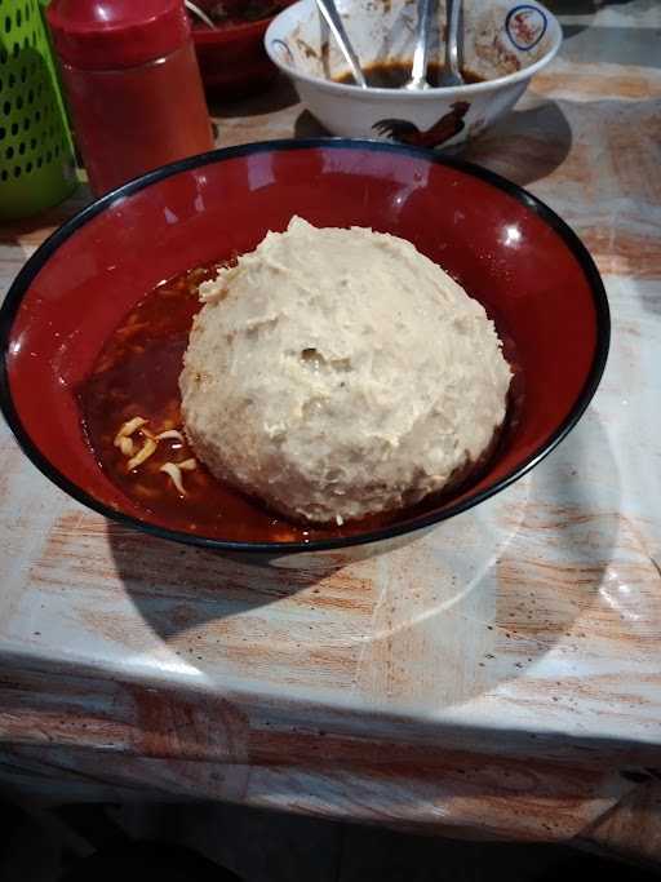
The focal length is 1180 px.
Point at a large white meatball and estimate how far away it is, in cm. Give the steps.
Position in the image: (340, 375)
Edge pixels: (185, 362), (505, 388)
Span in pixels = sqrt((505 - 185)^2 + (388 - 362)^2) = 321 px
Physical span: about 11.0 cm
Depth = focal length * physical span / span in pixels = 1180 * 11.0 / 321 = 40.4 cm
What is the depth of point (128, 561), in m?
0.43
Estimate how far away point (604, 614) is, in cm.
41.0
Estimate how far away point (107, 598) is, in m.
0.42
